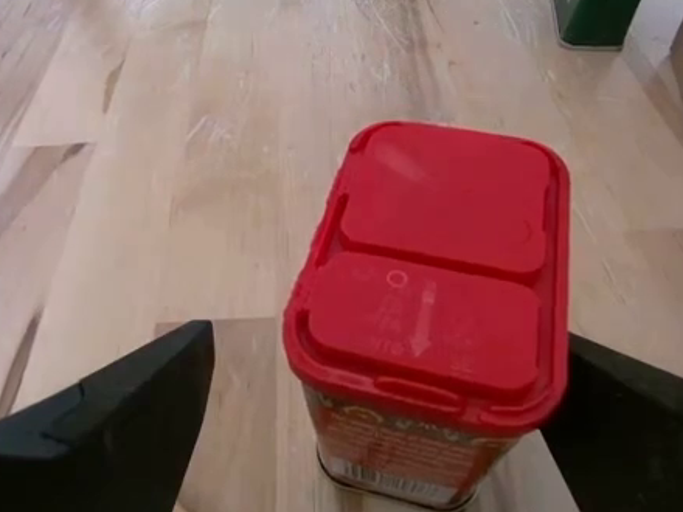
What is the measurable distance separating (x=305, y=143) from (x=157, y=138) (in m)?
0.072

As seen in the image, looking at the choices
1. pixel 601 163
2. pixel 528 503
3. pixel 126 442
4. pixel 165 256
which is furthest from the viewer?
pixel 601 163

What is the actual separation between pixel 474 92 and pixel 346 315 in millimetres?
203

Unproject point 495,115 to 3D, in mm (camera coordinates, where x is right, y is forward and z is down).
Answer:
(73, 241, -66)

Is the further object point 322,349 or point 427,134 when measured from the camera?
point 427,134

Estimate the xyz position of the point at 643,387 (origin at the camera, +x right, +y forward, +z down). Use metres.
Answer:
(0.044, 0.074, 0.019)

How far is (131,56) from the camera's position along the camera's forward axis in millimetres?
282

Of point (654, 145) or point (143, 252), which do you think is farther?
point (654, 145)

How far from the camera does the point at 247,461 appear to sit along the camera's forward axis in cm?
15.0

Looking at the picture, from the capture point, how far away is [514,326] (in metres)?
0.080

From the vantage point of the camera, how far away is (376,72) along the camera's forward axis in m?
0.264

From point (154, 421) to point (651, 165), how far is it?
0.739 ft

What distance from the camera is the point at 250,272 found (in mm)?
191

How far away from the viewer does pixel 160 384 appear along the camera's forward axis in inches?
2.98

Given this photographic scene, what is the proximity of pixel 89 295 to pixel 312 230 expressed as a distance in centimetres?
8.9

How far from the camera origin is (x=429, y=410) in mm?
78

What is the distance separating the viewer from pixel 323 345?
0.261ft

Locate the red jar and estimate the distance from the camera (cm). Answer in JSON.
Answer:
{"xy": [430, 318], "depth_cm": 8.1}
